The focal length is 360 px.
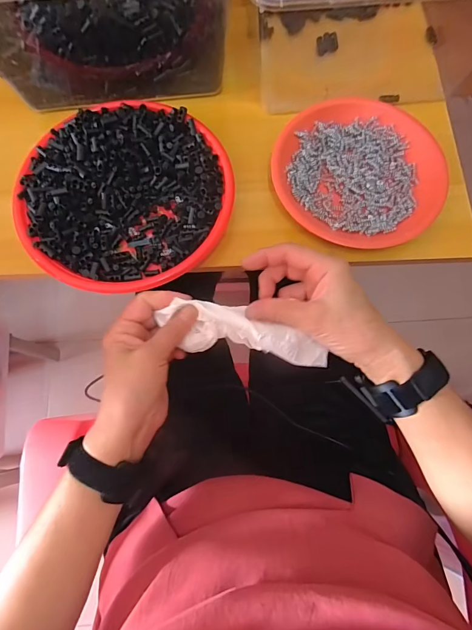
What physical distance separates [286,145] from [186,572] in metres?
0.43

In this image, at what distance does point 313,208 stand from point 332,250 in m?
0.06

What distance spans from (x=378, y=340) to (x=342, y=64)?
416mm

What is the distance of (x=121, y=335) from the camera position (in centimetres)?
30.2

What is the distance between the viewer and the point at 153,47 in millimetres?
397

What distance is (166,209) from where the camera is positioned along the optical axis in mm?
418

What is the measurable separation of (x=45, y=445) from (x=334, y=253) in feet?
1.21

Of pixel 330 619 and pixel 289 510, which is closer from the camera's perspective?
pixel 330 619

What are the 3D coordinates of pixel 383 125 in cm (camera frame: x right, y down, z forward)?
(18.1, -23.2, 43.6)

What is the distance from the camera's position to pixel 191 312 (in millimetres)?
314

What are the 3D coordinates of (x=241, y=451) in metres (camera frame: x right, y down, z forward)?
(0.008, 0.199, 0.521)

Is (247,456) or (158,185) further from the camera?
(247,456)

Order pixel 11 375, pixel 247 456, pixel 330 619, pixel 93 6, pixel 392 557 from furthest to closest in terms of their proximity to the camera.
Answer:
pixel 11 375 → pixel 247 456 → pixel 93 6 → pixel 392 557 → pixel 330 619

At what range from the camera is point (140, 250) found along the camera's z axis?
0.40m

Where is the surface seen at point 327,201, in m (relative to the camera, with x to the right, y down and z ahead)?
(0.107, -0.133, 0.417)

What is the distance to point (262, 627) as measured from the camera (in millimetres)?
220

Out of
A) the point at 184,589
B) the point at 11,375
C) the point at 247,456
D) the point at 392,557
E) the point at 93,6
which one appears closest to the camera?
the point at 184,589

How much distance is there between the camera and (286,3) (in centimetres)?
31.7

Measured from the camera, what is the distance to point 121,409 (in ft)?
0.90

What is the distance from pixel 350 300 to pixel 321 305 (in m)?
0.02

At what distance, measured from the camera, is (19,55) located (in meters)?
0.39

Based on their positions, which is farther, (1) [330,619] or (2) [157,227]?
(2) [157,227]

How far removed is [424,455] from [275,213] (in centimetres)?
30.1
